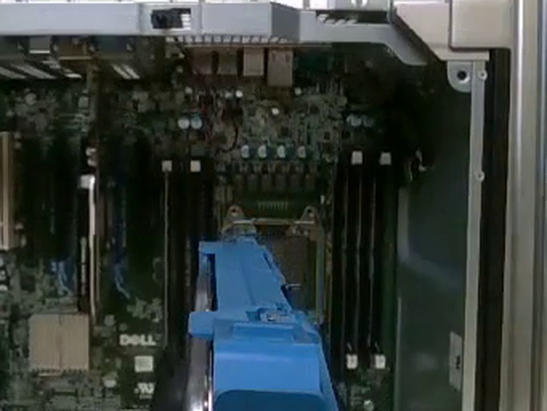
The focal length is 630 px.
> From the viewpoint of this shot, is point [158, 288] under 0.9m away? Yes or no?
Yes.
> Of point [166, 134] and the blue bracket at pixel [263, 400], which has the smaller depth?
The nearer one is the blue bracket at pixel [263, 400].
> Is the motherboard at pixel [161, 215] further back in the scene than point [454, 392]? Yes or no?
Yes.
> Please report the distance between the lens and point [223, 122].
Maybe 0.457m.
> Range to point [366, 318]?
Around 0.481m.
